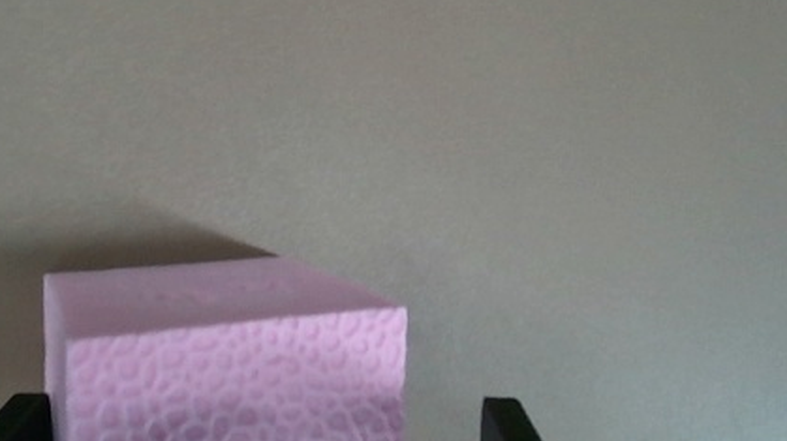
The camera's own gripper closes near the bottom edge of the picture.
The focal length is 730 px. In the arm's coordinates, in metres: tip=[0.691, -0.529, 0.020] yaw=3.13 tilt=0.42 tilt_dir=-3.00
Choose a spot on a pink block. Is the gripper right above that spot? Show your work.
Pink block: at (224, 391)
Going straight down, the gripper lands at: (266, 438)
Gap right in the picture ~ -0.020 m
Gap up in the picture ~ 0.025 m
Picture right, in the arm's axes = (cos(yaw), sin(yaw)) = (cos(3.13), sin(3.13)) = (-1.000, 0.012)
Picture up, in the arm's axes = (-sin(yaw), cos(yaw)) = (-0.012, -1.000)
Move = gap right * picture right + gap up * picture up = -0.020 * (-1.000, 0.012) + 0.025 * (-0.012, -1.000) = (0.020, -0.025) m
Goal = tip + move = (0.691, -0.529) + (0.020, -0.025) = (0.711, -0.554) m
Distance to move = sqrt(0.020**2 + (-0.025)**2) = 0.032 m
Lined up (within 0.02 m)? 0.032 >= 0.02, so no
